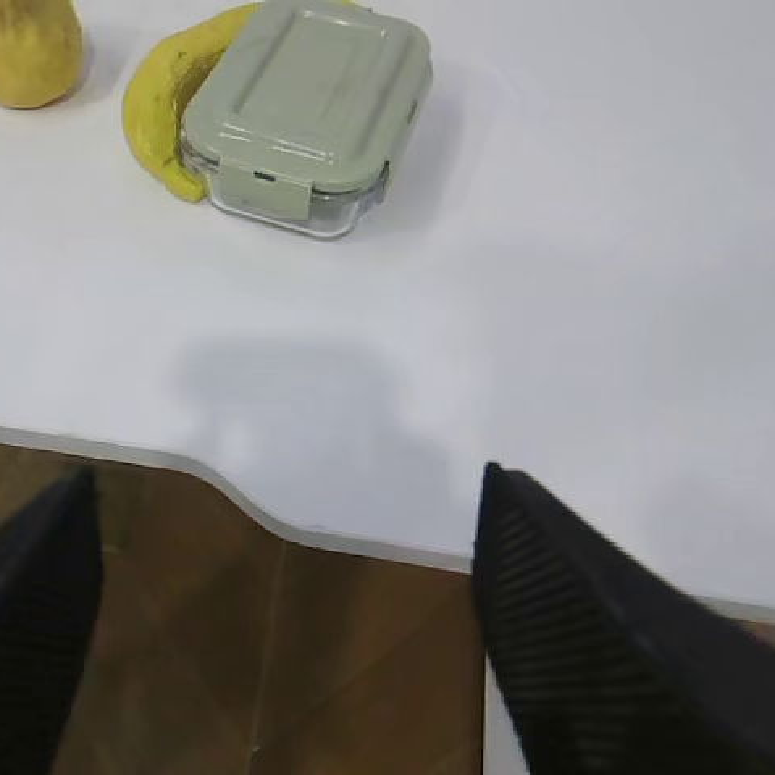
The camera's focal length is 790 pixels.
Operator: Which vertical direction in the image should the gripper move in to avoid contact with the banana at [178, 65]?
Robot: down
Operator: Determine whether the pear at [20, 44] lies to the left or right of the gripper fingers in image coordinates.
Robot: left
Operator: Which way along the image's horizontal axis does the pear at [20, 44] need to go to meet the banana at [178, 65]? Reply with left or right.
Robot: right
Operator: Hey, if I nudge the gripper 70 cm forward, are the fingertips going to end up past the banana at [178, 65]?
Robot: yes
